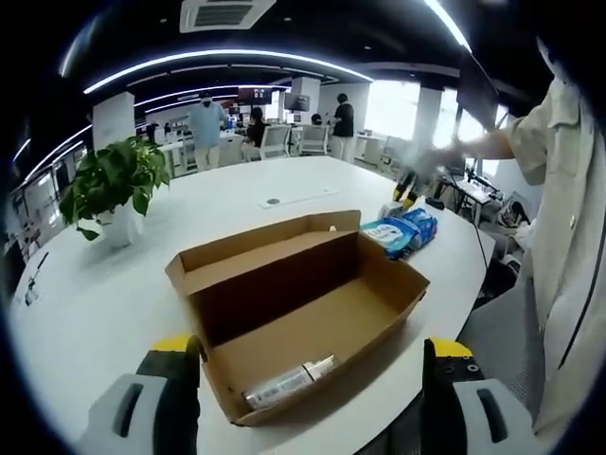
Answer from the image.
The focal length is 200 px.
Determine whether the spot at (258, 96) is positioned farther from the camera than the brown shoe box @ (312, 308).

yes

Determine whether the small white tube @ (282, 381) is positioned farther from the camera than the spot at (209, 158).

no

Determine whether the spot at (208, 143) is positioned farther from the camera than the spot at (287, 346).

yes

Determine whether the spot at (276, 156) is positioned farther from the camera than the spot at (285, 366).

yes

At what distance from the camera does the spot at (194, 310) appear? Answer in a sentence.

It's 8.1 inches away.

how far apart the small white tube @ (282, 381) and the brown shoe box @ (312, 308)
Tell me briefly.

Estimated: 5.4 inches.

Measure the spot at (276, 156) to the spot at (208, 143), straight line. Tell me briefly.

Roughly 38.6 inches.

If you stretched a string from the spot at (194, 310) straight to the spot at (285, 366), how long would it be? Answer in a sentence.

My estimate is 5.3 inches.

